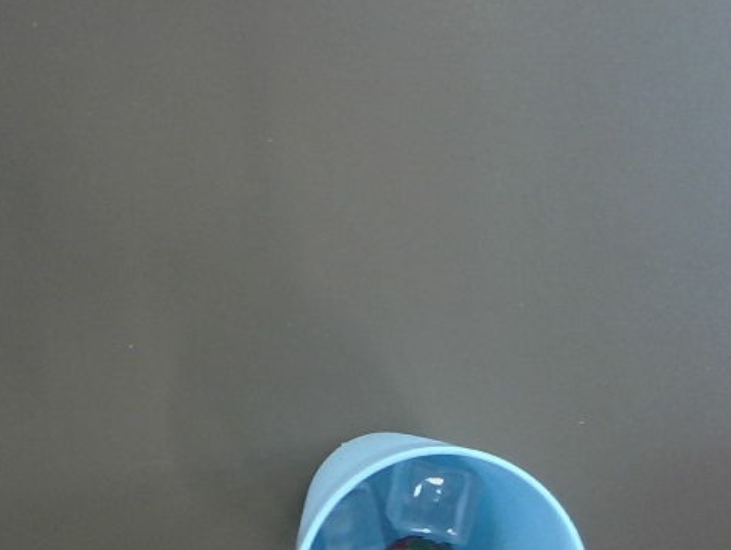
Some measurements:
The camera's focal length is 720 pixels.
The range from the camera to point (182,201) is twenty-five centimetres.
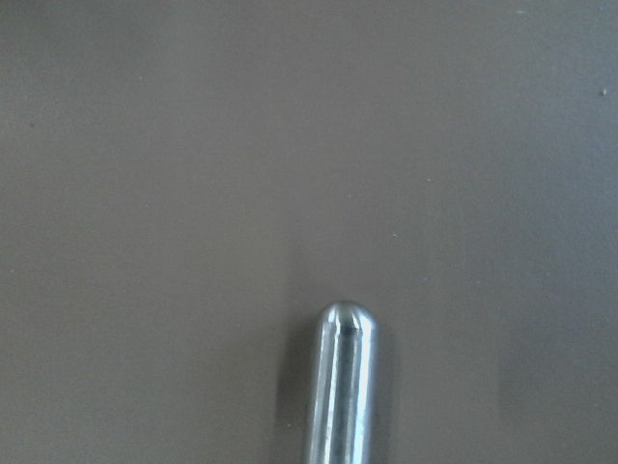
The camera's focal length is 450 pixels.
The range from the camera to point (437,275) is eighteen centimetres.
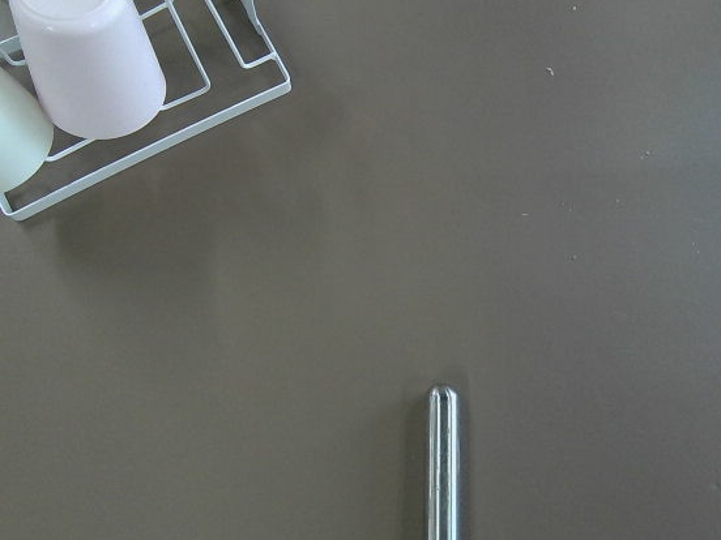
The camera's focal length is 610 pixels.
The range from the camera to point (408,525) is forty-one centimetres.
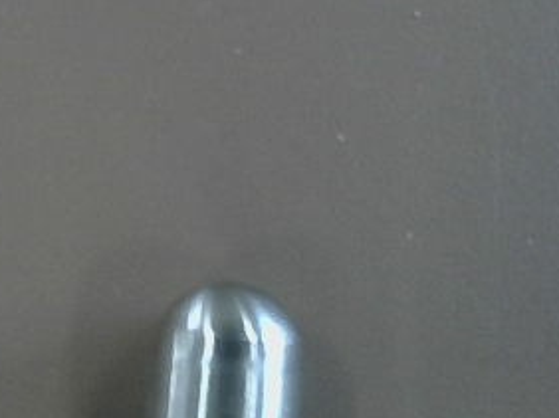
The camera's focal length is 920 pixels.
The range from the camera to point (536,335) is seventeen centimetres.
